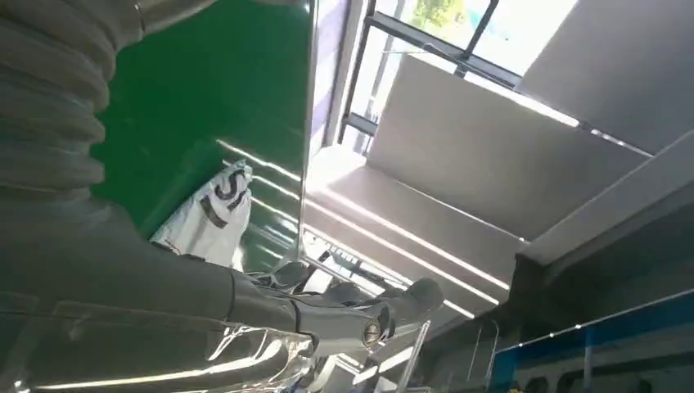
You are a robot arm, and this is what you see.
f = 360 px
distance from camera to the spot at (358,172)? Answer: Somewhere near 460.2 cm.
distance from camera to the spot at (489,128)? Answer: Somewhere near 343.6 cm.
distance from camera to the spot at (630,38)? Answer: Somewhere near 242.5 cm.
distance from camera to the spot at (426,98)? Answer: Somewhere near 353.3 cm.
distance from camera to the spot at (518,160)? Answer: Somewhere near 354.1 cm.
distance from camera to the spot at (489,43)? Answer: Somewhere near 304.4 cm.
